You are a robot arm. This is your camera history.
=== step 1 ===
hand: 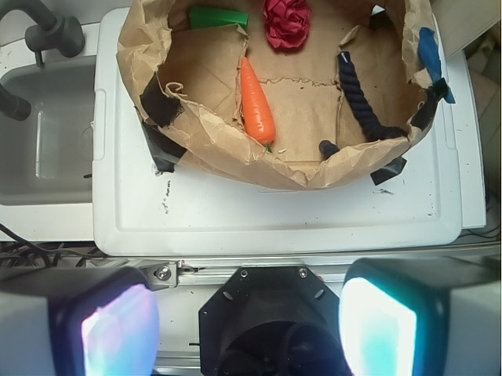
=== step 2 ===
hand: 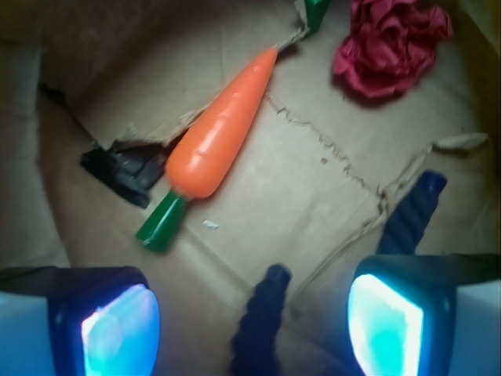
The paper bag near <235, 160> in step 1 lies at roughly sixteen centimetres from the camera.
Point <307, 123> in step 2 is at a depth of fifteen centimetres.
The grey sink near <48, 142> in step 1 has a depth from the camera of thirty-eight centimetres.
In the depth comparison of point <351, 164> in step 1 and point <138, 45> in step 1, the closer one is point <351, 164> in step 1.
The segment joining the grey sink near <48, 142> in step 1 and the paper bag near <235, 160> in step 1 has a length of thirty-seven centimetres.
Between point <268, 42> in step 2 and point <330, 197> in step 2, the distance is ten centimetres.
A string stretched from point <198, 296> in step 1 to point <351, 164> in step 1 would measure twenty-one centimetres.
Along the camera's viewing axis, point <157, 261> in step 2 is fourteen centimetres out.
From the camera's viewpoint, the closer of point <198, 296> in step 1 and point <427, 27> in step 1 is point <427, 27> in step 1.
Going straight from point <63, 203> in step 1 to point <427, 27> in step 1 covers forty centimetres.
